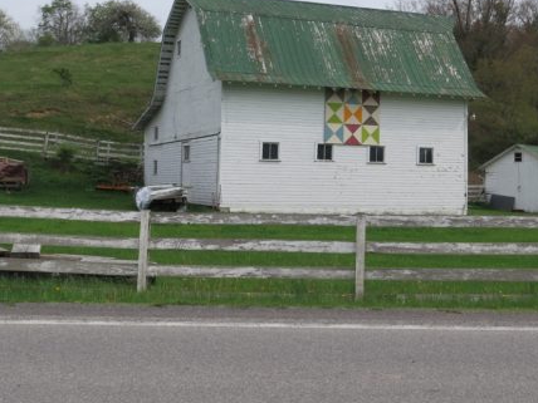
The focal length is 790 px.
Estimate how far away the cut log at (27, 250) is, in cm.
1021.9
